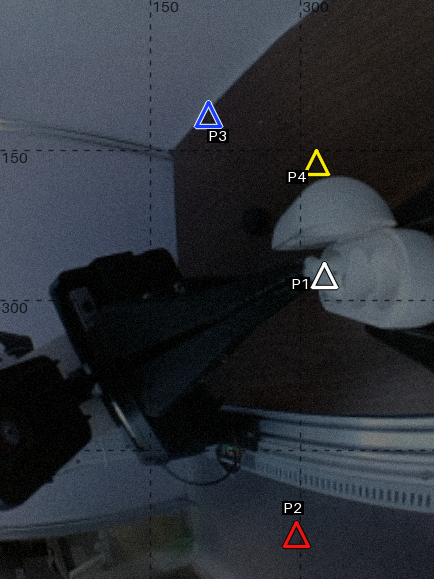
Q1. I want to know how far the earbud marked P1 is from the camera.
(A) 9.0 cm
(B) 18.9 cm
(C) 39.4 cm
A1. A

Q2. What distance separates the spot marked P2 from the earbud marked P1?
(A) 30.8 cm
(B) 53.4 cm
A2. B

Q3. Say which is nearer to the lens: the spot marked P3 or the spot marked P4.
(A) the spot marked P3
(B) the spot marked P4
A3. B

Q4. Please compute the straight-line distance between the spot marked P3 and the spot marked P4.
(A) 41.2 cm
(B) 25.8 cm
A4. A

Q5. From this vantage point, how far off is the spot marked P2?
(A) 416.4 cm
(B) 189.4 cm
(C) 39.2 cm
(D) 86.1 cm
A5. C

